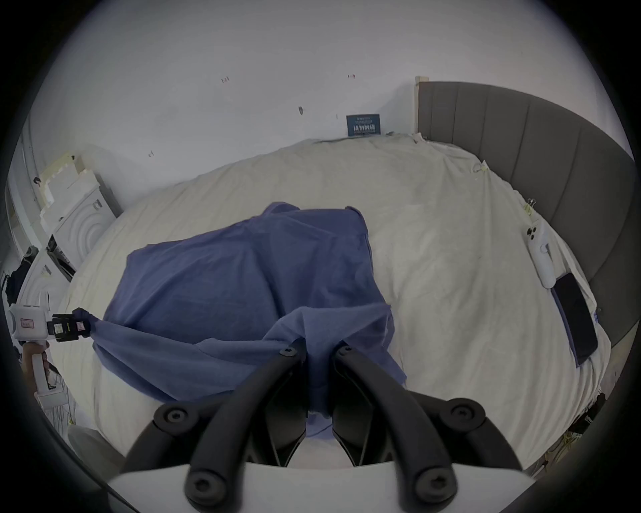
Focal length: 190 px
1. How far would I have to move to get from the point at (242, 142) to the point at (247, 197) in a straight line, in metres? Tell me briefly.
They're about 0.641 m apart.
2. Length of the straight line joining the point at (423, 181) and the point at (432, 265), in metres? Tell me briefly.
About 0.249 m apart.
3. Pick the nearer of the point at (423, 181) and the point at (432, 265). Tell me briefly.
The nearer one is the point at (432, 265).
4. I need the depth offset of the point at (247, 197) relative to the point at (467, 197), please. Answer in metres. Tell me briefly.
That's about 0.145 m.
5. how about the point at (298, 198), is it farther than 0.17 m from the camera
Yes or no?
Yes
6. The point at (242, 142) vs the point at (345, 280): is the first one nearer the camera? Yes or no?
No
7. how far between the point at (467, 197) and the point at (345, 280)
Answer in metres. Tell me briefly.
Close to 0.333 m.
